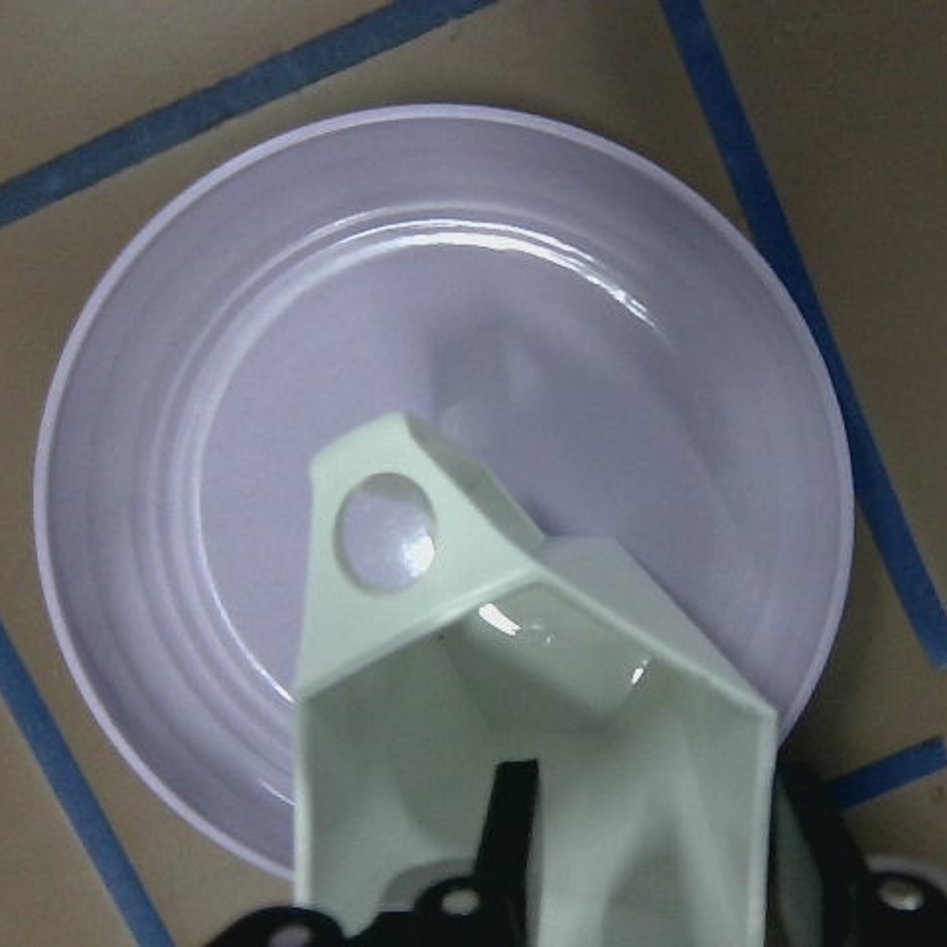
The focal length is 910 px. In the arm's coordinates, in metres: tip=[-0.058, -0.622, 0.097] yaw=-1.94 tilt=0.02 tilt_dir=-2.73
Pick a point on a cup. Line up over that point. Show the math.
Cup: pixel (527, 732)
Spot straight below the gripper: (642, 689)
Gap right in the image ≈ -0.028 m
Gap up in the image ≈ -0.013 m
Image right, in the arm's axes = (cos(yaw), sin(yaw)) = (cos(-1.94), sin(-1.94)) = (-0.361, -0.933)
Image up, in the arm's axes = (-sin(yaw), cos(yaw)) = (0.933, -0.361)
Move = gap right × image right + gap up × image up = -0.028 × (-0.361, -0.933) + (-0.013) × (0.933, -0.361) = (-0.002, 0.031) m
Goal = tip + move = (-0.058, -0.622) + (-0.002, 0.031) = (-0.060, -0.591) m
Length of the move = √((-0.002)² + 0.031²) = 0.031 m
Lined up to begin with (within 0.02 m)? 0.031 ≥ 0.02, so no
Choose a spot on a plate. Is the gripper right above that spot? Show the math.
Plate: pixel (547, 294)
Spot straight below the gripper: (642, 689)
Gap right in the image ≈ -0.022 m
Gap up in the image ≈ 0.096 m
Image right, in the arm's axes = (cos(yaw), sin(yaw)) = (cos(-1.94), sin(-1.94)) = (-0.361, -0.933)
Image up, in the arm's axes = (-sin(yaw), cos(yaw)) = (0.933, -0.361)
Move = gap right × image right + gap up × image up = -0.022 × (-0.361, -0.933) + 0.096 × (0.933, -0.361) = (0.098, -0.014) m
Goal = tip + move = (-0.058, -0.622) + (0.098, -0.014) = (0.040, -0.636) m
Length of the move = √(0.098² + (-0.014)²) = 0.099 m
Lined up (within 0.02 m)? 0.099 ≥ 0.02, so no
